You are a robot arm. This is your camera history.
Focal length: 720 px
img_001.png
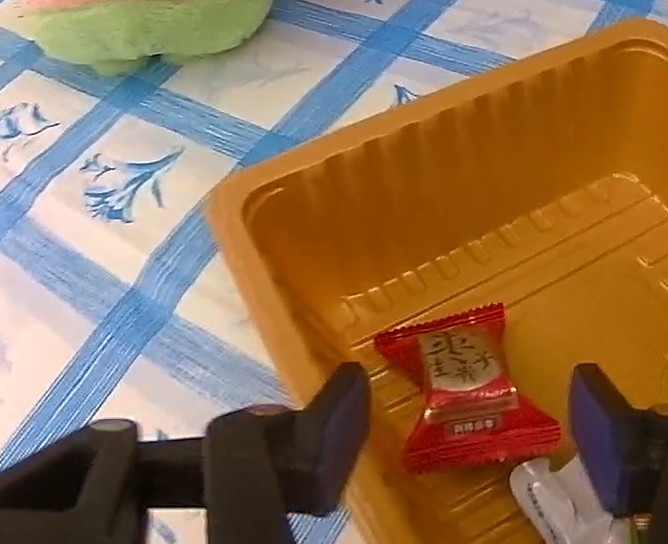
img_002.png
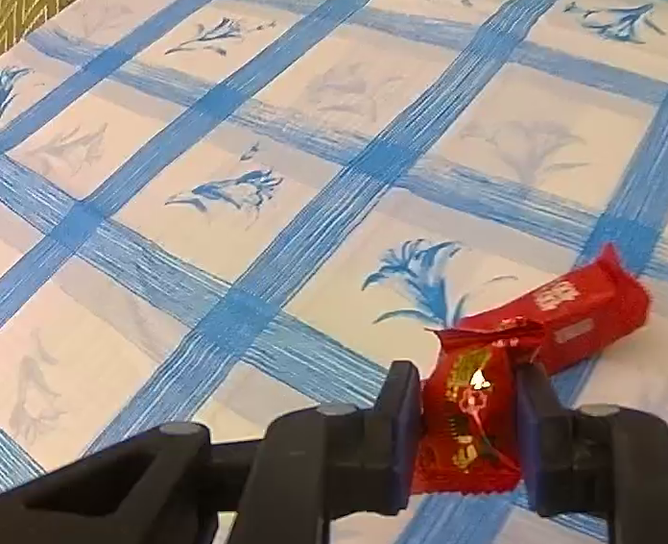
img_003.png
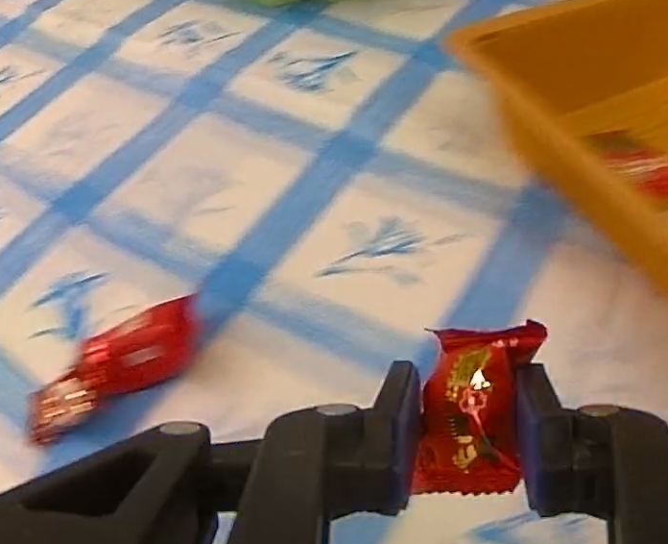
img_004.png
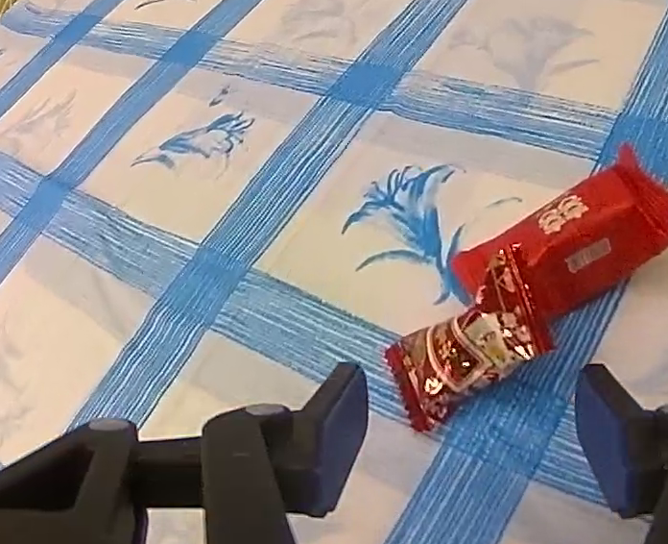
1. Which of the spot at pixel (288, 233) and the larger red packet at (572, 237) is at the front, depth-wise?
larger red packet at (572, 237)
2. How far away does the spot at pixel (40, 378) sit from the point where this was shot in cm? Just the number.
25.6
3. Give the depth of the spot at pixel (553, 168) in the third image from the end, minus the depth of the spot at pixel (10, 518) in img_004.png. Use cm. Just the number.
24.6
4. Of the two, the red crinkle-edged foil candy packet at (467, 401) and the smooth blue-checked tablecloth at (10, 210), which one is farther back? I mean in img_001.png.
smooth blue-checked tablecloth
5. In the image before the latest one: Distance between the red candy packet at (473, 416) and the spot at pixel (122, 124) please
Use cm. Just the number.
36.6
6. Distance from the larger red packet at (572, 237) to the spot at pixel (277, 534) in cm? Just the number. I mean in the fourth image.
13.6
